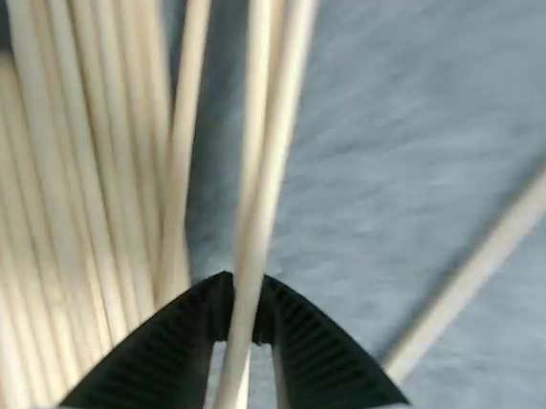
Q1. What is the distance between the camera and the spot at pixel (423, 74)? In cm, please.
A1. about 14.7 centimeters

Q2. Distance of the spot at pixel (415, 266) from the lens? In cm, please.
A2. about 15.7 centimeters

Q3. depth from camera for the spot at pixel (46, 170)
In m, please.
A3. about 0.127 meters

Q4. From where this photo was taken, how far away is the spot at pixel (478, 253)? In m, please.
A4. about 0.159 meters

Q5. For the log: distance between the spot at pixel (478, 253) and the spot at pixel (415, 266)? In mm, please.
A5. about 24 millimeters

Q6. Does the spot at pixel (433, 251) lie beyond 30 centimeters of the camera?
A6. nope

